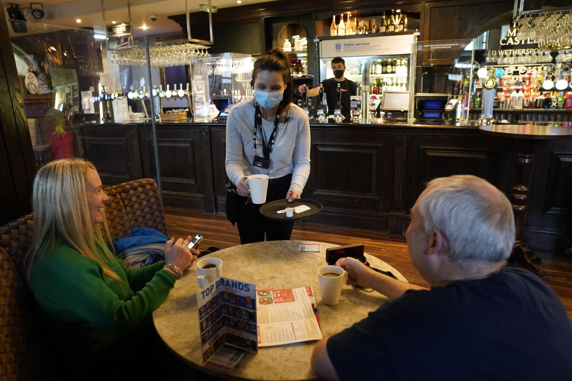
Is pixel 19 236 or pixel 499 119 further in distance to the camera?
pixel 499 119

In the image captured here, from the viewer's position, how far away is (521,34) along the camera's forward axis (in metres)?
4.61

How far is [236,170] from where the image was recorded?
2.07 metres

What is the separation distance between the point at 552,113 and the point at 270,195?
5.84 metres

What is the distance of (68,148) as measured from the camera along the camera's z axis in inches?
124

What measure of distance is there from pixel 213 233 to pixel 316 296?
9.82 ft

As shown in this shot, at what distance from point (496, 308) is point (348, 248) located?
69 cm

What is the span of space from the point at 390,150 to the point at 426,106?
2.40ft

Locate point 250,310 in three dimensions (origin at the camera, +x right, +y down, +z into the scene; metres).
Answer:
(-0.09, 0.30, 0.97)

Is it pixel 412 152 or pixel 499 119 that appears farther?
pixel 499 119

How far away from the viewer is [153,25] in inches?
359

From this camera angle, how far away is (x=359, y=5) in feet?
21.4

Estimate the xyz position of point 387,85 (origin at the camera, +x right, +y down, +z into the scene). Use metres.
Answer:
(1.78, -1.83, 6.81)

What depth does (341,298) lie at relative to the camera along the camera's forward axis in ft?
4.23

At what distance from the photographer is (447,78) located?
6.34m

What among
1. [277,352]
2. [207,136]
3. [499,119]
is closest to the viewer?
[277,352]

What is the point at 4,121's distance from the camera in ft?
5.26

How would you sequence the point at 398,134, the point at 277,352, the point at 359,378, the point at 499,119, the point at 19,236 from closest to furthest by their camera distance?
the point at 359,378 → the point at 277,352 → the point at 19,236 → the point at 398,134 → the point at 499,119

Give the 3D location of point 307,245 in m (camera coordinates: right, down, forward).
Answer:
(0.09, 0.24, 1.70)

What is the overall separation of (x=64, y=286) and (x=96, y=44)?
2.97 metres

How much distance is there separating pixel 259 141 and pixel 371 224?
2.33 m

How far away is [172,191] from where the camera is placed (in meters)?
5.10

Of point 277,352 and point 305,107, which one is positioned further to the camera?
point 305,107
